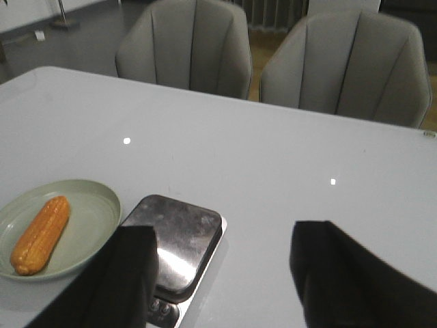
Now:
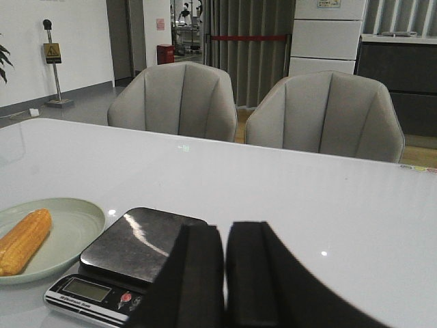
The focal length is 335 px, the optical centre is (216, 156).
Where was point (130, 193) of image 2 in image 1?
[144, 168]
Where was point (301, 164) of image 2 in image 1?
[318, 130]
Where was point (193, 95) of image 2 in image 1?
[205, 37]
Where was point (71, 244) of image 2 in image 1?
[90, 233]
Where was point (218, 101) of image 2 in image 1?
[232, 47]
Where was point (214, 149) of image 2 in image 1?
[227, 110]
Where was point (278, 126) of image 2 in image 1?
[297, 75]
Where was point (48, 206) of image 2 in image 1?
[64, 187]
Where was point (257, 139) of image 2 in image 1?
[273, 92]
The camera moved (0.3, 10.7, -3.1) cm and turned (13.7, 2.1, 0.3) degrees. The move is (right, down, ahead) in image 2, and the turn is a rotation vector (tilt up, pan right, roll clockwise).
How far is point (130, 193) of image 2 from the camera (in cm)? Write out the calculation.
Match in image 1: (144, 168)
Lens distortion: small
With the camera's turn undone = (144, 168) rotated by (-13.7, -2.1, -0.3) degrees = (128, 251)
Disparity in y = 251 - 193 = 58 px
Pixels from centre = 251 - 156 = 95 px
Depth = (focal length * move down - pixels from centre * move ahead) / disparity = (335 * 10.7 - 95 * (-3.1)) / 58 = (3584.5 - (-294.5)) / 58 = 3879 / 58 = 66.9 cm
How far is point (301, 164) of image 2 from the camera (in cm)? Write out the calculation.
Match in image 1: (318, 130)
Lens distortion: small
With the camera's turn undone = (318, 130) rotated by (-13.7, -2.1, -0.3) degrees = (306, 210)
Disparity in y = 210 - 164 = 46 px
Pixels from centre = 210 - 156 = 54 px
Depth = (focal length * move down - pixels from centre * move ahead) / disparity = (335 * 10.7 - 54 * (-3.1)) / 46 = (3584.5 - (-167.4)) / 46 = 3751.9 / 46 = 81.6 cm
